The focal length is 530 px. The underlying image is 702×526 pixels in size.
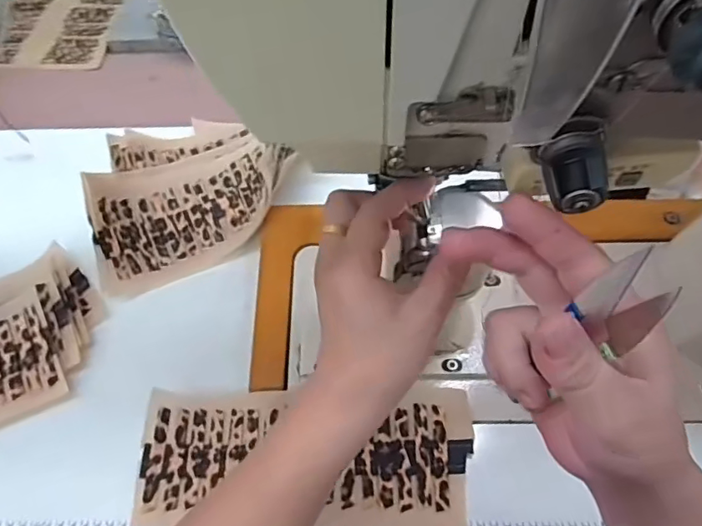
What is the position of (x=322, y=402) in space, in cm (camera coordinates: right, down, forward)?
(-1.5, 7.4, 27.2)

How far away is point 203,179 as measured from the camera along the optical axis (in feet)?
1.952

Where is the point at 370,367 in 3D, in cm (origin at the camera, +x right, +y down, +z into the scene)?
(1.0, 5.4, 26.6)

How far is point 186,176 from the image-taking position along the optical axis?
0.594 meters

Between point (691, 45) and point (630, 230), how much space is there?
0.454 m

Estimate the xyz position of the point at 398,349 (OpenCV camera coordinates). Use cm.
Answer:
(2.4, 4.5, 26.7)

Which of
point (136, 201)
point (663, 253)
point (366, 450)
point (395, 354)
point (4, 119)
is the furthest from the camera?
point (4, 119)

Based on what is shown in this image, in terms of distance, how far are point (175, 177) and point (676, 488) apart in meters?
0.530

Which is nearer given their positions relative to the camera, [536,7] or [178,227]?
[536,7]

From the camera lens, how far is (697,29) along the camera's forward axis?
0.145 meters

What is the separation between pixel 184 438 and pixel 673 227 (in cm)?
50.2

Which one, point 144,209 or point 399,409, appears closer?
point 399,409

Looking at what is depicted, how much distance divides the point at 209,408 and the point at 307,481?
8.35 inches

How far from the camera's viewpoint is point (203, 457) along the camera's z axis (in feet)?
1.409

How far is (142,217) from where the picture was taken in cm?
56.2

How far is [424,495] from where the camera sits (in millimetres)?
408

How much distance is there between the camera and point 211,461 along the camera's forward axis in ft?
1.403

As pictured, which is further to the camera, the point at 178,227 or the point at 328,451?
the point at 178,227

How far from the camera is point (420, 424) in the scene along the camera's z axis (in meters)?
0.435

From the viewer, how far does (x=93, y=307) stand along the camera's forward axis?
1.731 ft

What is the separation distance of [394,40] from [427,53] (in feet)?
0.040

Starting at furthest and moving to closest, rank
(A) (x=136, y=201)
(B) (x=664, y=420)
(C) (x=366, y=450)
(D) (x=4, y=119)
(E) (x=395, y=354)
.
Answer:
(D) (x=4, y=119) → (A) (x=136, y=201) → (C) (x=366, y=450) → (E) (x=395, y=354) → (B) (x=664, y=420)

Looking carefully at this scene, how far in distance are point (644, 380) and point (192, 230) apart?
1.540ft
